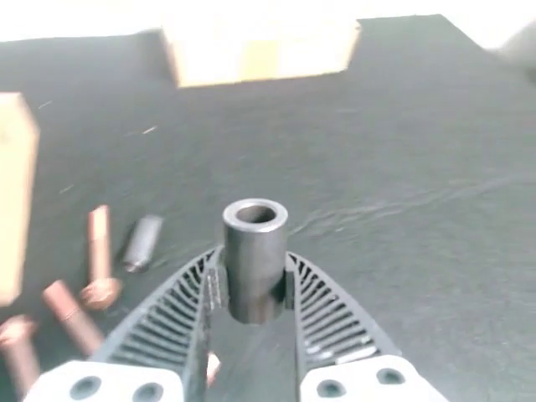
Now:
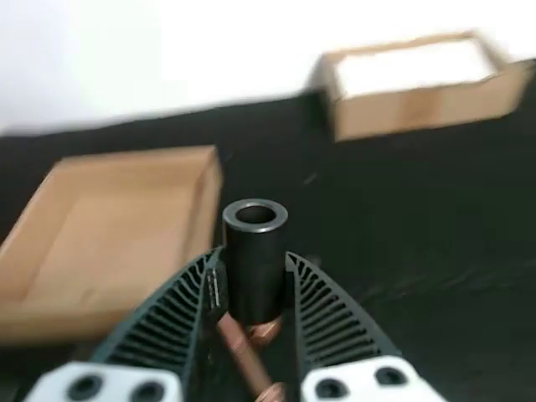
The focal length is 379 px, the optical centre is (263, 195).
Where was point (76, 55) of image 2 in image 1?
out of view
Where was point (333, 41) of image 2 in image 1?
out of view
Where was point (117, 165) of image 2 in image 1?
out of view
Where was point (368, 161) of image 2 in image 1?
[211, 112]
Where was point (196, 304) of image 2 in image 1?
on the gripper
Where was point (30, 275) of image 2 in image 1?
out of view
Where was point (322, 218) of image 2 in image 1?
[161, 175]
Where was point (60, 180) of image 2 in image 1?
out of view
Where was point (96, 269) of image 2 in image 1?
out of view
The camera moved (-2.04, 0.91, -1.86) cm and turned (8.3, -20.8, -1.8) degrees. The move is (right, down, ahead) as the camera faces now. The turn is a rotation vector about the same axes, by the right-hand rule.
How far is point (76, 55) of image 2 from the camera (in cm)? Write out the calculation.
Same point in image 1: out of view, so can't triangulate
Depth by eye ≈ 44.4 cm
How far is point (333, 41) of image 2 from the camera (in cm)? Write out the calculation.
Same point in image 1: out of view, so can't triangulate
Depth by eye ≈ 45.0 cm
